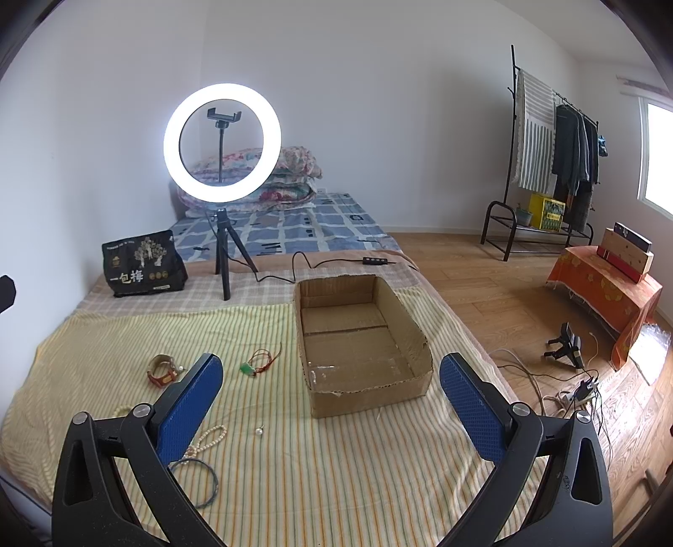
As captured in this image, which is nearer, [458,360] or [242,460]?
[458,360]

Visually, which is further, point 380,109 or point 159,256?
point 380,109

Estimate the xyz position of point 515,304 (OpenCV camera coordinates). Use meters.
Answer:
(0.932, 0.124, 1.071)

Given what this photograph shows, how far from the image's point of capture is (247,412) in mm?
300

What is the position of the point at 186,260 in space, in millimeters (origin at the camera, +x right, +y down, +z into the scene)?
(-458, -62, 729)

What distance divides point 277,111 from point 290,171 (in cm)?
64.2

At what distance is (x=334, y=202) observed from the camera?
1439mm

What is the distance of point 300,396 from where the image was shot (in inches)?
13.01

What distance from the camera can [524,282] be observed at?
126.4 cm

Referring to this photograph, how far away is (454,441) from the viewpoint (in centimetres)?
25.4

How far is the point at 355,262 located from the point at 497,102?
2015 millimetres

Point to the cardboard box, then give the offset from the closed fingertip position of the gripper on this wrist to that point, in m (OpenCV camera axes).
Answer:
(362, 337), offset (0.052, 0.061, 0.303)

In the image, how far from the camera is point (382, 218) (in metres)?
1.848

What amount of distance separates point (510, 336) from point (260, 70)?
79.30 inches

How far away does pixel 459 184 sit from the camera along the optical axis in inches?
69.16

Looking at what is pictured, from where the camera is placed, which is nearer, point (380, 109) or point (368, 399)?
point (368, 399)

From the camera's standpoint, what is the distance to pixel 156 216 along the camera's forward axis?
3.137 feet

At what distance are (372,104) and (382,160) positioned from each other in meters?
0.411
